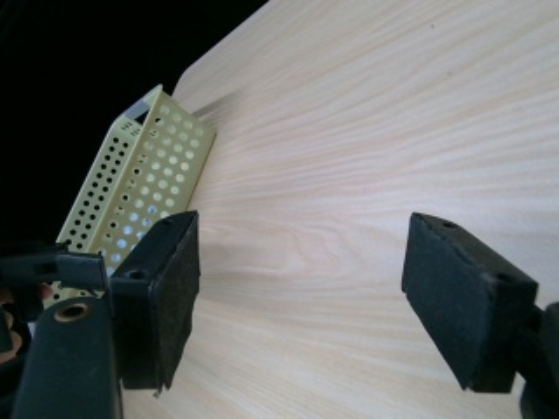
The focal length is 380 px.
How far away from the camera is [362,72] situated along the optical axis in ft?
0.94

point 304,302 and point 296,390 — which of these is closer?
point 296,390

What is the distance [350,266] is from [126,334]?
166 millimetres

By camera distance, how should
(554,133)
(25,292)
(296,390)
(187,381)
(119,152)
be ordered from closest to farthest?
(554,133), (296,390), (25,292), (187,381), (119,152)

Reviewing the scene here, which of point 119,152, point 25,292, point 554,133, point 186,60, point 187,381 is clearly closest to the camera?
point 554,133

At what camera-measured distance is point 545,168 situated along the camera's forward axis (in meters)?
0.16

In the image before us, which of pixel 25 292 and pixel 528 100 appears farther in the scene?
pixel 25 292

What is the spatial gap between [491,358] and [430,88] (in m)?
0.19

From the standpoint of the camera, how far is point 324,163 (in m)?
0.28

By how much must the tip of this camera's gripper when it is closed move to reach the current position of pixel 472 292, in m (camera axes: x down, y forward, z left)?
(0.009, -0.040, -0.032)

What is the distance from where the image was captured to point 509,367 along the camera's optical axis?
0.07 metres

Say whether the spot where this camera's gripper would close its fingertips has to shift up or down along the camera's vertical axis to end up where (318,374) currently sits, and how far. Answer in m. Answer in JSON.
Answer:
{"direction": "down", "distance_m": 0.082}

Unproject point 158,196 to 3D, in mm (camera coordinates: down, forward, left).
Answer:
(-14, 408, 132)

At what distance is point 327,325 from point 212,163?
0.883ft

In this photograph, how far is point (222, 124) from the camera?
0.46 m

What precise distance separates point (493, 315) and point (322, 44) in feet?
1.08

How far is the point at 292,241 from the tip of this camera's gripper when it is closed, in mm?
155

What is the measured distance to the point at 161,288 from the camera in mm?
69

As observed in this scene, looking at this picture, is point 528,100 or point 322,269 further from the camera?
point 322,269

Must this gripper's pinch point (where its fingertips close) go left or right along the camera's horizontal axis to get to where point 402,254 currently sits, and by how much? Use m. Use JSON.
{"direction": "right", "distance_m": 0.058}

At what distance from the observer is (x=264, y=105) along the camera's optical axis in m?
0.39

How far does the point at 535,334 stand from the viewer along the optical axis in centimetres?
6.6

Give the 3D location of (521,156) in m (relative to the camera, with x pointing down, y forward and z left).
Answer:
(-0.024, 0.171, -0.107)

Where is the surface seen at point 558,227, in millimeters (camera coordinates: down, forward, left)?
(7, 149, -107)

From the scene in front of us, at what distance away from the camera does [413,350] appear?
17.2 centimetres

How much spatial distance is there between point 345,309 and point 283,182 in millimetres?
127
